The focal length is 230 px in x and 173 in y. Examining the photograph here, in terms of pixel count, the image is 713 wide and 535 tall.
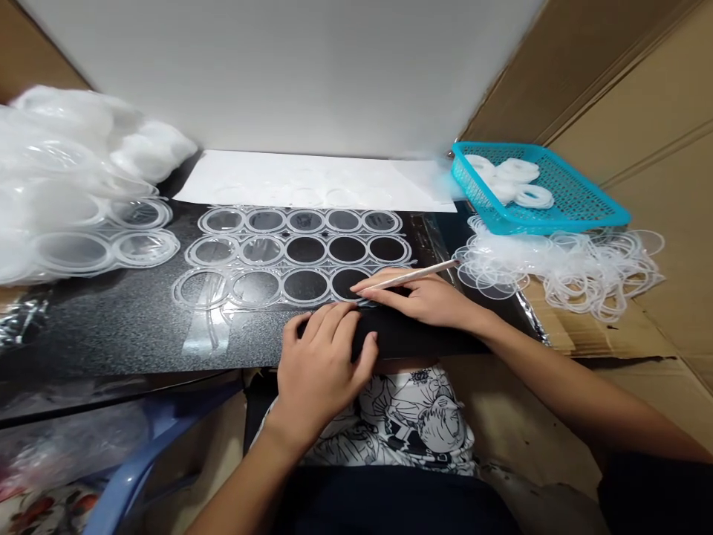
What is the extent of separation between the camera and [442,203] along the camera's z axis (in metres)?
0.43

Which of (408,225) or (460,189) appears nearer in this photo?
(408,225)

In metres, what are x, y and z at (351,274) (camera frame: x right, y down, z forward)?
(-0.007, 0.013, 0.331)

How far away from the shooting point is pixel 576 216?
411 mm

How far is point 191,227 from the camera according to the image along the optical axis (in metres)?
0.34

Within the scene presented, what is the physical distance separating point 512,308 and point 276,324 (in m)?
0.32

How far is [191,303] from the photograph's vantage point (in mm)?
281

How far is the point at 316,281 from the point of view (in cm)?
31.5

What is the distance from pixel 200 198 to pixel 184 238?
3.87 inches

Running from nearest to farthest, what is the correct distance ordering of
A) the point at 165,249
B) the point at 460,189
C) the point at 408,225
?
the point at 165,249, the point at 408,225, the point at 460,189

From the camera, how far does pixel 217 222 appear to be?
13.82 inches

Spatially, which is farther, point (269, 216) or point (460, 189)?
point (460, 189)

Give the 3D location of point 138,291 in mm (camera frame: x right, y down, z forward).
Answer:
(-272, 39, 284)

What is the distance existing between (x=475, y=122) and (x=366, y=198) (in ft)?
0.91

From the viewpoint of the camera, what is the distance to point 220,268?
1.008 feet

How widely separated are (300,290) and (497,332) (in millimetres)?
234

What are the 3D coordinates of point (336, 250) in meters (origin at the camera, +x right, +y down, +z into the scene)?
(-0.030, -0.035, 0.348)

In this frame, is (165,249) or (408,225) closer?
(165,249)

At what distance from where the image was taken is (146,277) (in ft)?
0.96

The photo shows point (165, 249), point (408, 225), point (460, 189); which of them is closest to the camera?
point (165, 249)

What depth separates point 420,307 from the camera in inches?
10.12

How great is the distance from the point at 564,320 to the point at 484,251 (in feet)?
0.52

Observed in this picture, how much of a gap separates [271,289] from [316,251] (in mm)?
95
